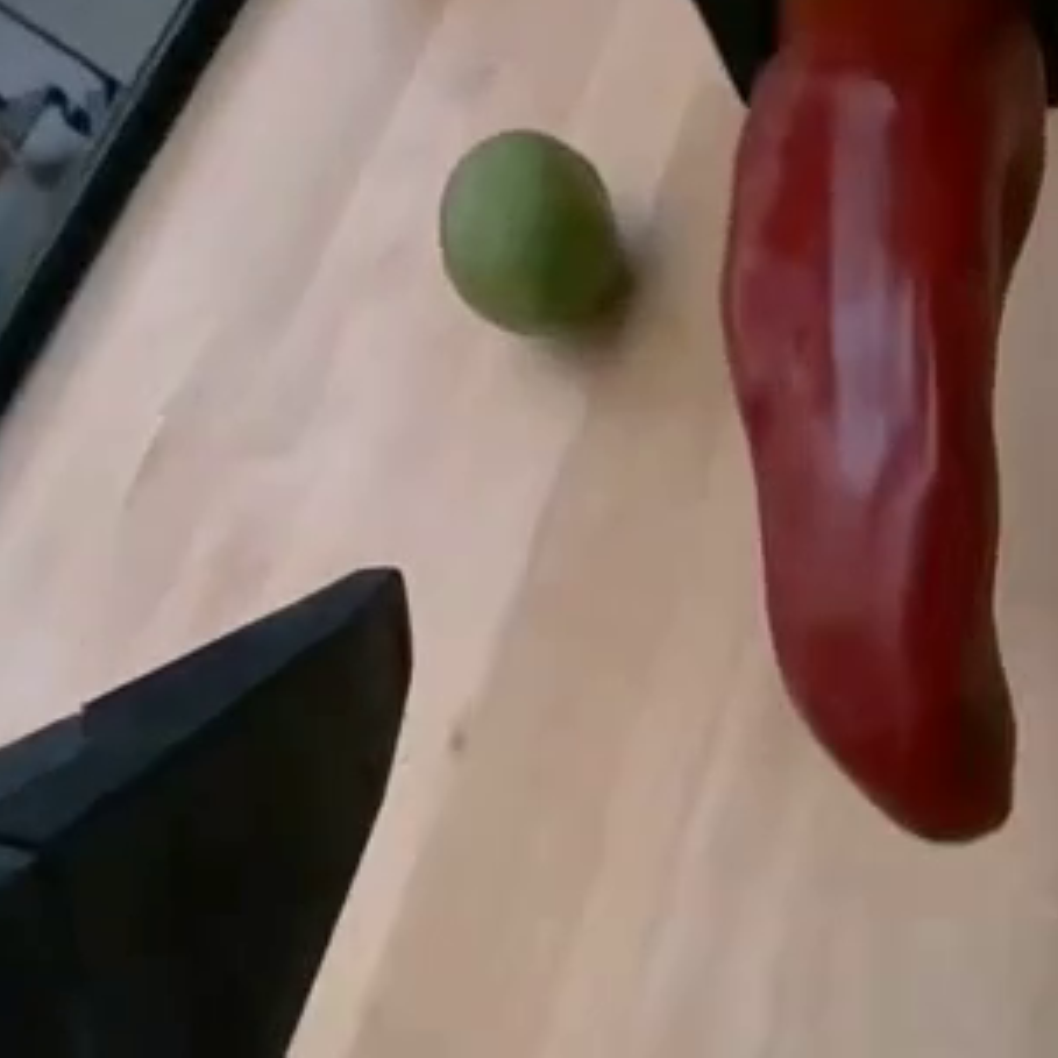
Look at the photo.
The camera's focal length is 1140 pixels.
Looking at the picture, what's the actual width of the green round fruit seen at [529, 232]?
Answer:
Somewhere near 44mm.
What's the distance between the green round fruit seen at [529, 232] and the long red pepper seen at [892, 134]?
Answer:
Looks like 182mm.
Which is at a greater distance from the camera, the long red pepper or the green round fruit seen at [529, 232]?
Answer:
The green round fruit is the farther one.
